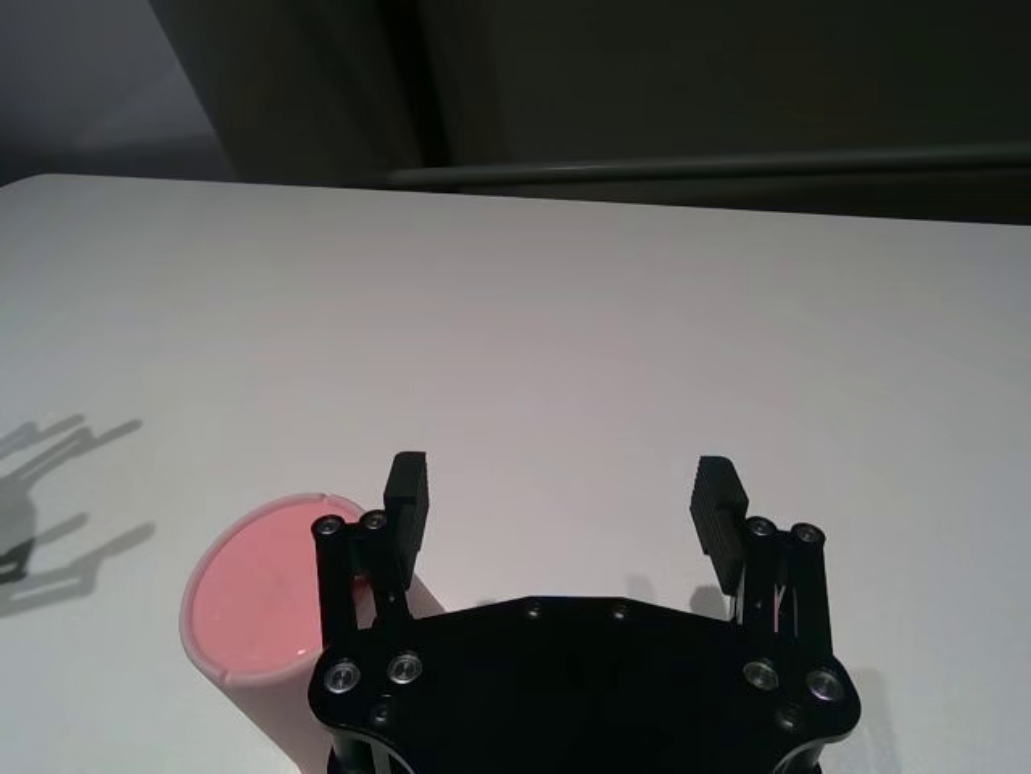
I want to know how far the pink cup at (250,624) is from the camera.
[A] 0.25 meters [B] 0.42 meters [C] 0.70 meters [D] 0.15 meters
D
